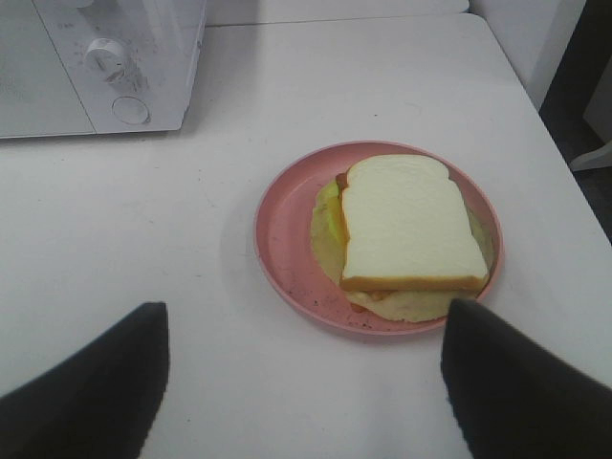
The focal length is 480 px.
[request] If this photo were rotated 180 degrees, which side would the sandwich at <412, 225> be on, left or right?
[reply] left
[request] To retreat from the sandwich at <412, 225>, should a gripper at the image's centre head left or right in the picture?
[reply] left
